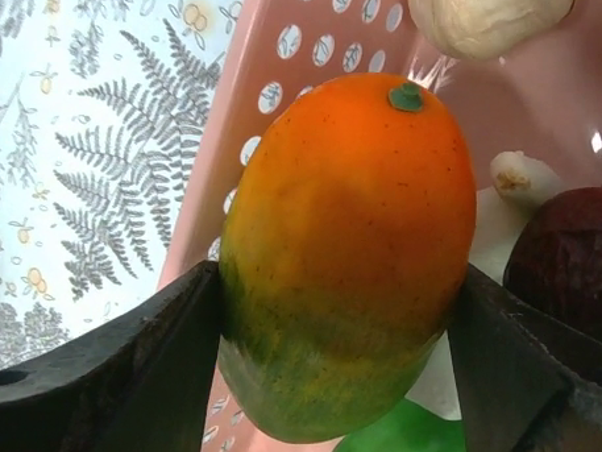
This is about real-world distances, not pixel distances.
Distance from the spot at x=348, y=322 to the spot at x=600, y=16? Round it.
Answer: 12 cm
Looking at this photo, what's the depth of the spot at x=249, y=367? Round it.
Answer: 13 cm
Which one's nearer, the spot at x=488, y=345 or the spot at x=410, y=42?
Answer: the spot at x=488, y=345
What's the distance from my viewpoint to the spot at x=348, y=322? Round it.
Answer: 12 cm
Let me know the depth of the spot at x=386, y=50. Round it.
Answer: 18 cm
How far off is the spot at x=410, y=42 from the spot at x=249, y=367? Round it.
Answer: 12 cm
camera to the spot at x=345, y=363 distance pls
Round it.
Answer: 12 cm
